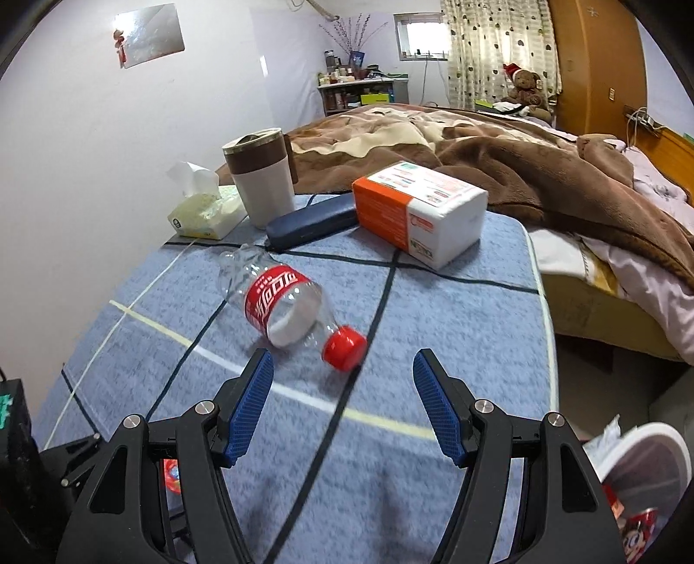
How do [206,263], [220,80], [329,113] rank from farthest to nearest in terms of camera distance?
1. [329,113]
2. [220,80]
3. [206,263]

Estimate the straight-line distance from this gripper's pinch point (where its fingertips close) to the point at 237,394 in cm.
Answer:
6.0

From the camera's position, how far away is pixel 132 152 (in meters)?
0.861

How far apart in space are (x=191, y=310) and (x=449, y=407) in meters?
0.285

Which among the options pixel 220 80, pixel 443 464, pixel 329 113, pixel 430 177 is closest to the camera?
pixel 443 464

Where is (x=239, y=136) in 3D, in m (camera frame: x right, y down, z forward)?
(-0.641, -0.967, 1.427)

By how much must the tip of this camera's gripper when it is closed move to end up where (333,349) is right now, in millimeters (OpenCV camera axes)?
(-5, 5, 48)

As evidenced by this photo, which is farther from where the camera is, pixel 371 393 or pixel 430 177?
pixel 430 177

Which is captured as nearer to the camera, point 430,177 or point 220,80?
point 430,177

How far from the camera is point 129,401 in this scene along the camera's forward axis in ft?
0.631

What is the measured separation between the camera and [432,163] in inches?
21.89

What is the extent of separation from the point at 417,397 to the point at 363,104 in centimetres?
246.9

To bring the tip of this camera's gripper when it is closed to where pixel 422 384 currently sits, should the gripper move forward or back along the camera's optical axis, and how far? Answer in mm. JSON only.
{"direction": "back", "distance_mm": 26}

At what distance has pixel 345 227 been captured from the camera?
13.28 inches

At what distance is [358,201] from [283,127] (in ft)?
6.159

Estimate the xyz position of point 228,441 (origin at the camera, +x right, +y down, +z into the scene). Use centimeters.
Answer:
(-3.3, 4.5, 6.5)

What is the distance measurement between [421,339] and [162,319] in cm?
28.6

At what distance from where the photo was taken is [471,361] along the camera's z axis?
182 millimetres

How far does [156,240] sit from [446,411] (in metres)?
1.491

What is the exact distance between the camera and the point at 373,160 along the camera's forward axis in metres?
0.579

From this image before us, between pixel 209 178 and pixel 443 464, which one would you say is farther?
pixel 209 178

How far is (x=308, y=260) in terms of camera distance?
11.92 inches

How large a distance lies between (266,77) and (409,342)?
6.682 ft

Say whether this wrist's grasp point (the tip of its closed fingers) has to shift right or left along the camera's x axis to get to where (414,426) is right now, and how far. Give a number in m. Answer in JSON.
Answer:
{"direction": "right", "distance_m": 0.048}

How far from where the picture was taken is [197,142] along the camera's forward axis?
1181 mm

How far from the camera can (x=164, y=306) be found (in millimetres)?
287

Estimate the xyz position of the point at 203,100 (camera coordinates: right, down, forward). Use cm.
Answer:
(-77.6, -106.1, 109.3)
